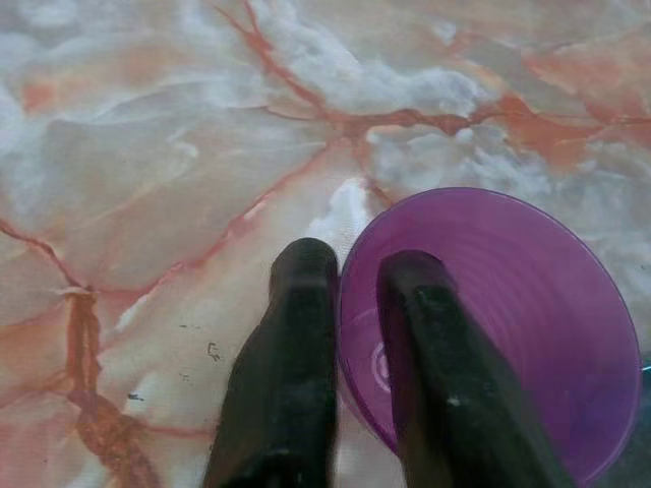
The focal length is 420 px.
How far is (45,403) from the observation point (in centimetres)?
14.9

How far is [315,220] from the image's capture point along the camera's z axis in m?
0.200

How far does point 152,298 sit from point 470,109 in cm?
20.8

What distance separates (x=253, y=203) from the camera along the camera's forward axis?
198 mm

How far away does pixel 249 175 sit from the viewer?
0.204m

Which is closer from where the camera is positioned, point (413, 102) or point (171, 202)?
point (171, 202)

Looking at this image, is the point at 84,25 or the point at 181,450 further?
the point at 84,25

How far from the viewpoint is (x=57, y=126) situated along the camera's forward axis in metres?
0.198

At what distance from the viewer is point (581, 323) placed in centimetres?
12.0

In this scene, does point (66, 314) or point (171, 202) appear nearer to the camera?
point (66, 314)

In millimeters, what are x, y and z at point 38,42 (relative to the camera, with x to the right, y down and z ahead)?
(-155, -107, 218)

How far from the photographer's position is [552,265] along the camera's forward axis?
126 mm

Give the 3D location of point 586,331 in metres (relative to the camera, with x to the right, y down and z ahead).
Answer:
(0.075, 0.026, 0.118)

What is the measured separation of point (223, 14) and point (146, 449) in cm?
23.8

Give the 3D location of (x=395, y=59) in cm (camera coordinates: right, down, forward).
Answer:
(4.2, -11.5, 25.8)

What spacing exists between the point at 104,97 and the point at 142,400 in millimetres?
153

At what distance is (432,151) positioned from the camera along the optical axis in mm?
230

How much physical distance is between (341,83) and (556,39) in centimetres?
17.7

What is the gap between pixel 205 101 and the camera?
0.219 m

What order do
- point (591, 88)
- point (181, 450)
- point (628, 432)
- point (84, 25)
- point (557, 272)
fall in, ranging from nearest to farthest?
point (628, 432) → point (557, 272) → point (181, 450) → point (84, 25) → point (591, 88)

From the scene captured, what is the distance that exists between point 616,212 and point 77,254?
0.282 metres

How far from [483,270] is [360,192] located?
8.8 cm

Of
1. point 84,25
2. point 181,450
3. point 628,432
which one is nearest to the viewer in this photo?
point 628,432
